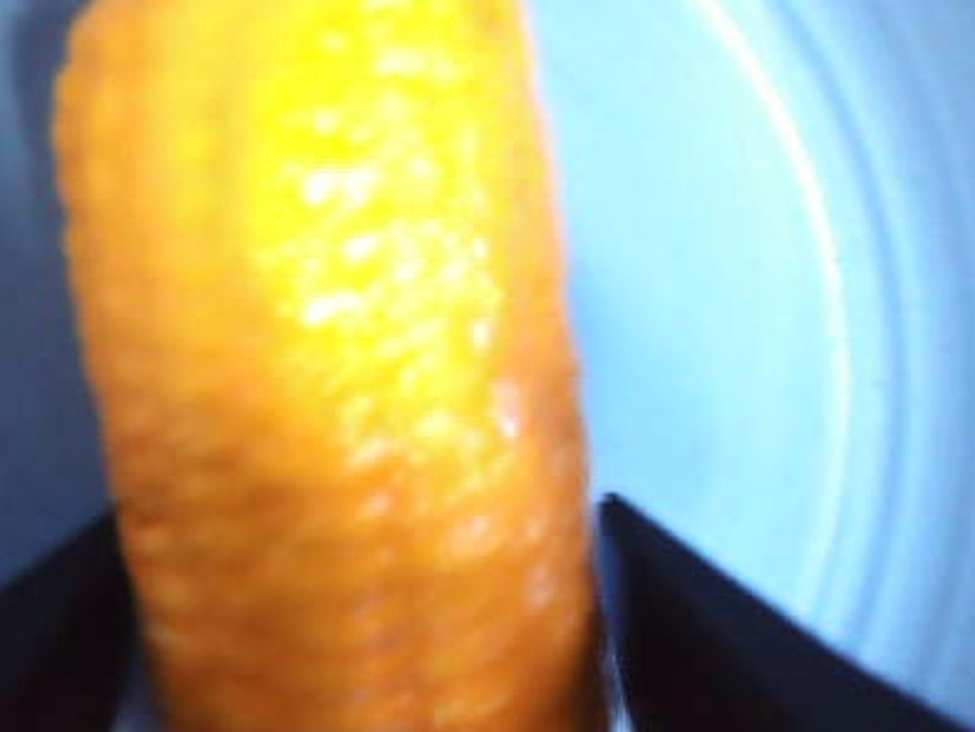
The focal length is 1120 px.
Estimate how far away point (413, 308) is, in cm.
8.6
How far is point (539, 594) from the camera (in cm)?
9.4
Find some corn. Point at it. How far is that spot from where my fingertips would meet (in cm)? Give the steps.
Where the fingertips would meet: pixel (382, 530), depth ≈ 12.3 cm
Corn: pixel (308, 182), depth ≈ 8.3 cm
Ahead = object depth - fingertip depth = 8.3 - 12.3 = -4.0 cm
Right of the fingertips ≈ -0.6 cm
Down from the fingertips ≈ -3.5 cm
Straight-line distance = √(ahead² + right² + down²) = √((-4.0)² + (-0.6)² + (-3.5)²) = 5.3 cm
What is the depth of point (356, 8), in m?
0.09
